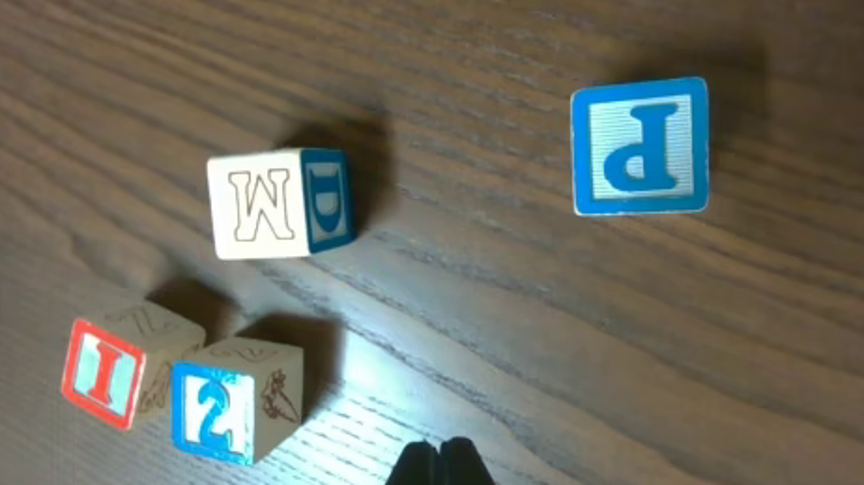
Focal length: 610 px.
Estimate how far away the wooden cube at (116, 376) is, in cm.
19.8
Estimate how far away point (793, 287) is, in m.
0.16
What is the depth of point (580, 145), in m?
0.14
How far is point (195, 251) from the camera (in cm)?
21.4
